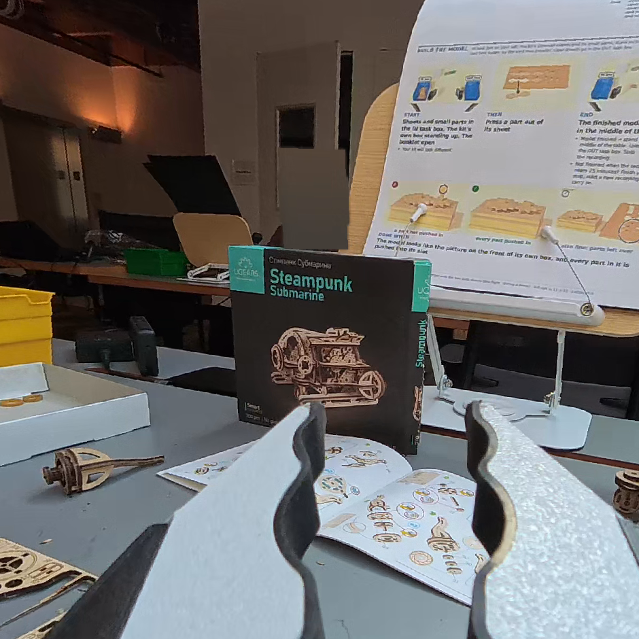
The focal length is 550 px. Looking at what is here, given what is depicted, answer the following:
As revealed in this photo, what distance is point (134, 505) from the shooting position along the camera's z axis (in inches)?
15.37

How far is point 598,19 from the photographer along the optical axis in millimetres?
552

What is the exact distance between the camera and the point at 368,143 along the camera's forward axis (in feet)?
2.096

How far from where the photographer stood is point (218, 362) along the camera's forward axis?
85.4 cm

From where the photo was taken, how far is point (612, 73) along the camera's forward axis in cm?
52.8

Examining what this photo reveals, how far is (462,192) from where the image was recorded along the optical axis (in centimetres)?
57.0

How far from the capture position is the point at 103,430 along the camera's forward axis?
0.522m

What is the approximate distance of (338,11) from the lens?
510.9cm

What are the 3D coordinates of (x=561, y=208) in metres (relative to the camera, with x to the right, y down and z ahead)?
(0.228, -0.098, 0.519)

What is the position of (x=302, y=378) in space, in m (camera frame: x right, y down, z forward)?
(-0.013, 0.062, 0.529)

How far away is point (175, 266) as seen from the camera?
2646 mm
